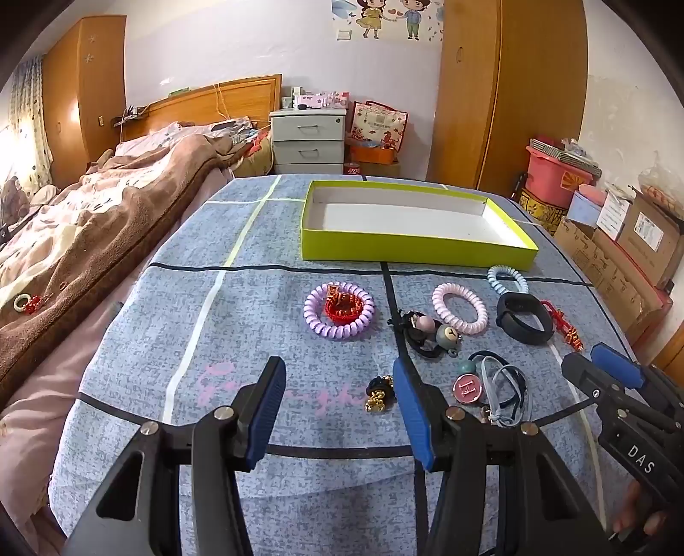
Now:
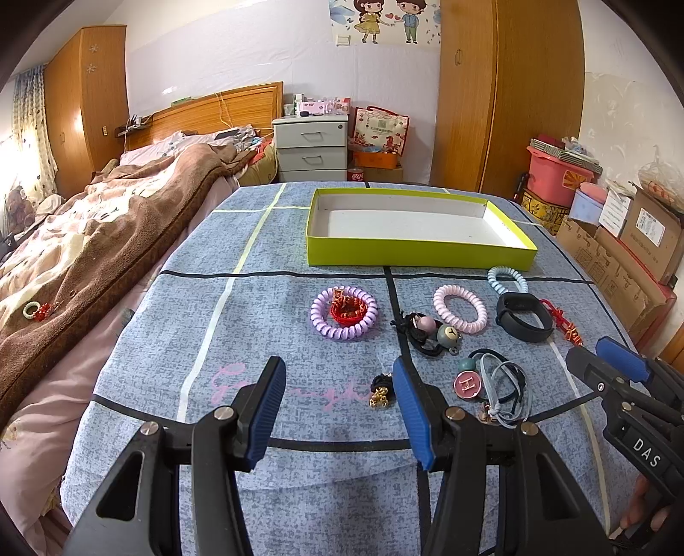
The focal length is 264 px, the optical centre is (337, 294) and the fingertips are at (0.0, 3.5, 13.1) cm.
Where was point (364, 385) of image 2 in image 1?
[359, 388]
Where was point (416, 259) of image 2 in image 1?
[414, 256]
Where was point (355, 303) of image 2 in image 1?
[350, 300]
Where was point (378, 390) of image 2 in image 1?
[374, 393]
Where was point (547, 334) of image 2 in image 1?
[548, 336]
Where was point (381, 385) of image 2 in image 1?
[377, 388]
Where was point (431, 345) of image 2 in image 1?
[430, 346]
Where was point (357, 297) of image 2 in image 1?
[353, 294]
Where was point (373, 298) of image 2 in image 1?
[370, 295]
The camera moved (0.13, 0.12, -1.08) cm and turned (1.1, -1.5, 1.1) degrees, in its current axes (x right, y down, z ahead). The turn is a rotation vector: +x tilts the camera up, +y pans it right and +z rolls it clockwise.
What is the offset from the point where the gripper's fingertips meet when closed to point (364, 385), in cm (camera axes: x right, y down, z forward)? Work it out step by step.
Same point in image 1: (359, 388)
Lens distortion: small
With the camera's turn undone = (359, 388) rotated by (-1.1, 1.5, -1.1) degrees = (368, 393)
Shift in y = 393 - 385 = 8 px, too small to triangulate
Estimated depth ≈ 17.0 cm
Right of the camera ≈ 1.8 cm
Down from the camera ≈ 6.1 cm
Offset = (right, down, depth) - fingertips = (1.8, 6.1, 17.0) - (0.0, 3.5, 13.1) = (1.8, 2.6, 3.9) cm
Between the fingers? no
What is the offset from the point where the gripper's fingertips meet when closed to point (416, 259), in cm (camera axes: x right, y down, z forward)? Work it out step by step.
Same point in image 1: (414, 256)
Lens distortion: small
With the camera's turn undone = (414, 256) rotated by (-1.1, 1.5, -1.1) degrees = (421, 259)
Shift in x = 421 - 416 = 5 px, too small to triangulate
Estimated depth ≈ 26.0 cm
Right of the camera ≈ 8.1 cm
Down from the camera ≈ -3.5 cm
Offset = (right, down, depth) - fingertips = (8.1, -3.5, 26.0) - (0.0, 3.5, 13.1) = (8.1, -7.0, 12.9) cm
Between the fingers? no
